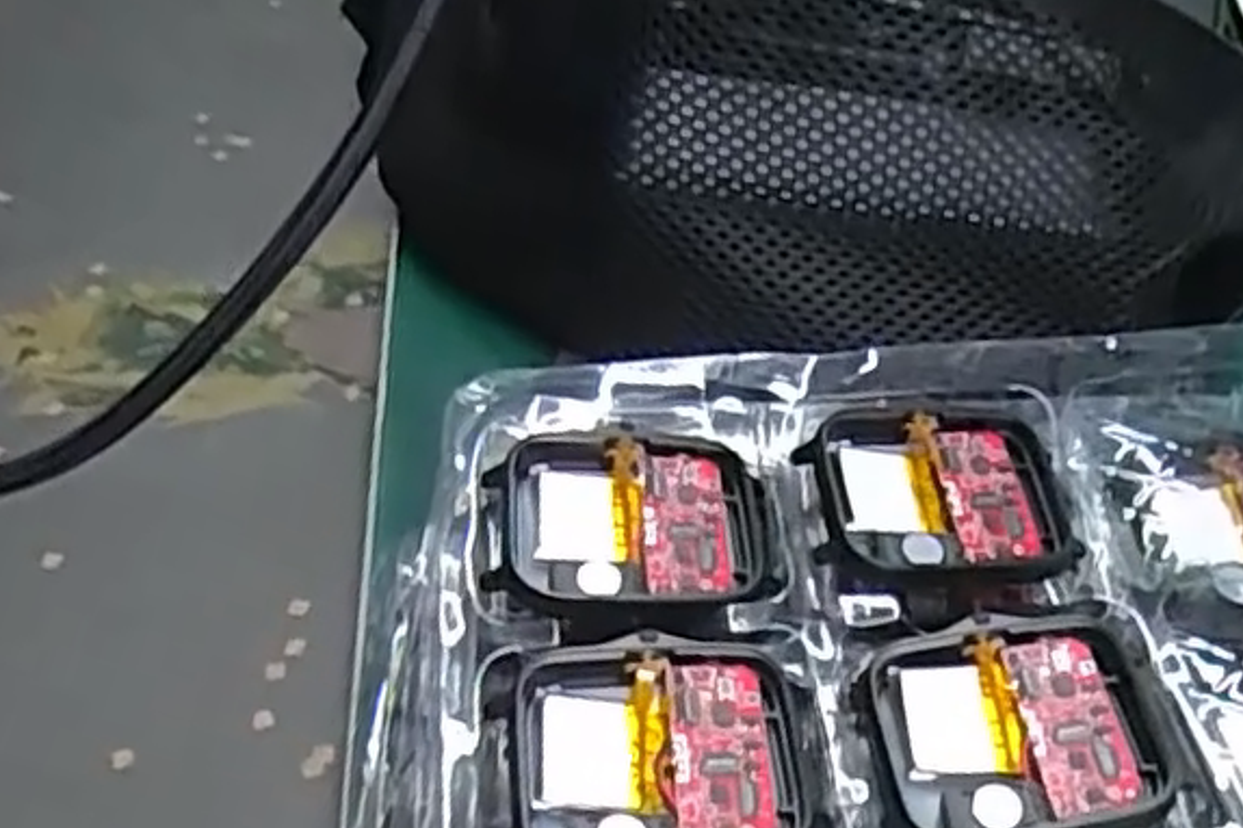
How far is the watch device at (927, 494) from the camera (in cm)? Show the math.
Endpoints: (823, 518), (1068, 521)
Real size: about 4.4 cm
Apparent size = sqrt((1068 - 823)^2 + (521 - 518)^2) = 245 px
Focal length: about 1310 px
Depth = focal length * real size / apparent size = 1310 * 4.4 / 245 = 23.5 cm
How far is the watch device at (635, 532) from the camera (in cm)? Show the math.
Endpoints: (497, 521), (765, 521)
Real size: about 4.6 cm
Apparent size = 765 - 497 = 268 px
Depth = focal length * real size / apparent size = 1310 * 4.6 / 268 = 22.5 cm
